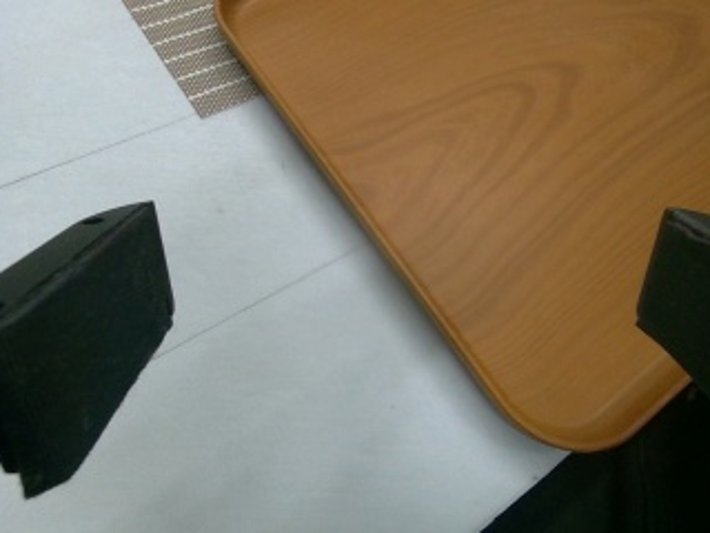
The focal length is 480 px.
Which is farther from the spot the photo was taken from, point [320, 152] or point [289, 416]?
[A] point [289, 416]
[B] point [320, 152]
Answer: [B]
Estimate the camera's range to point [140, 340].
[A] 0.037 m
[B] 0.081 m
Answer: [B]
Please identify which of point [69, 383] and point [145, 460] is nearest the camera.
[A] point [69, 383]
[B] point [145, 460]
Answer: [A]
quick q: point [506, 292] farther from cam than point [100, 32]?
[A] Yes
[B] No
Answer: [B]
Distance, point [320, 152] to point [69, 383]?
[A] 0.556 m
[B] 0.152 m
[C] 0.291 m
Answer: [B]
